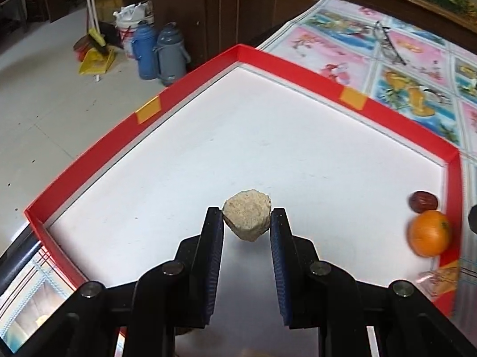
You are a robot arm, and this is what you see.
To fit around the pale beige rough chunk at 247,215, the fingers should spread 2 centimetres.
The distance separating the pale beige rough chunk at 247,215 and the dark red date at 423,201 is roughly 15 centimetres.
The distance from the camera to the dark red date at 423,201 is 18 centimetres.
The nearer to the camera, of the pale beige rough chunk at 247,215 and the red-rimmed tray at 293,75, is the pale beige rough chunk.
